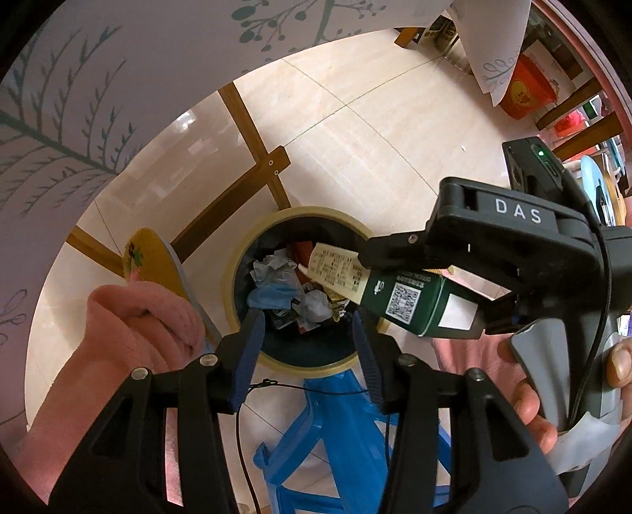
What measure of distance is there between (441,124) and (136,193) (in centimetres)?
110.0

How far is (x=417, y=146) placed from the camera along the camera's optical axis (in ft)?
2.248

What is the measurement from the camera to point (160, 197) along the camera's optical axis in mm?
651

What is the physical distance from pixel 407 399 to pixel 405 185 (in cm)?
69.5

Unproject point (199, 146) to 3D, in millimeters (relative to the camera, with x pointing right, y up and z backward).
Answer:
(-366, 344, -684)

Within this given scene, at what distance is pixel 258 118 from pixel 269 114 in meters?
0.039

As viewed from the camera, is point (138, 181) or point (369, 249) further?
point (138, 181)

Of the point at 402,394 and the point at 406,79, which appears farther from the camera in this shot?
the point at 406,79

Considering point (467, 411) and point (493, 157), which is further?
point (493, 157)

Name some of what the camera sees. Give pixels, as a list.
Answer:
- trash bin [253, 253]

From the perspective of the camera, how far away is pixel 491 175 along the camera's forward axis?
0.712 meters

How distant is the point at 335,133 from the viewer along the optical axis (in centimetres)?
66.2

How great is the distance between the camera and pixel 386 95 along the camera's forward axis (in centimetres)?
70.6

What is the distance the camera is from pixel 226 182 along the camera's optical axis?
67.5 centimetres

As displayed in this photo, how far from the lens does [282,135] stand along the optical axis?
0.658 metres

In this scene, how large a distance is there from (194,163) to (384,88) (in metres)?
0.708

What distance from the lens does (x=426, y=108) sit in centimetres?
72.0

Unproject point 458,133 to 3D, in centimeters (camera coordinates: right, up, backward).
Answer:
(56.0, 45.1, -72.2)
